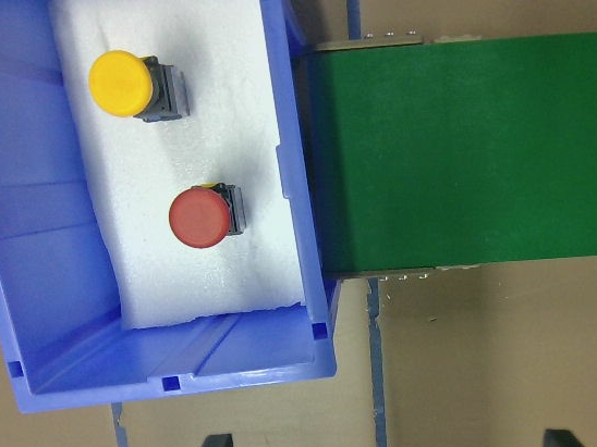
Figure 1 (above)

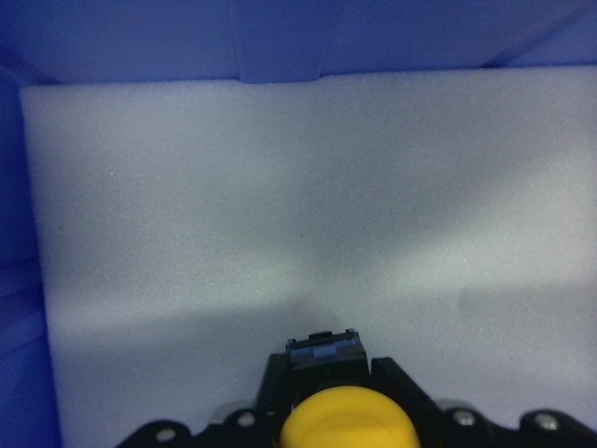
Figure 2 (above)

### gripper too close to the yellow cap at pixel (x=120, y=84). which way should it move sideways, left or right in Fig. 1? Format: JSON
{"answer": "right"}

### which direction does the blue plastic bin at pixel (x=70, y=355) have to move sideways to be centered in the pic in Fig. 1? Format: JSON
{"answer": "right"}

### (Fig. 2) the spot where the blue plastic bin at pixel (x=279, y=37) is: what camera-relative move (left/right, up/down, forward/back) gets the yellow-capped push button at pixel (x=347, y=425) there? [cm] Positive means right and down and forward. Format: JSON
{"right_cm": -1.9, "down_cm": -11.2, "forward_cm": 3.3}

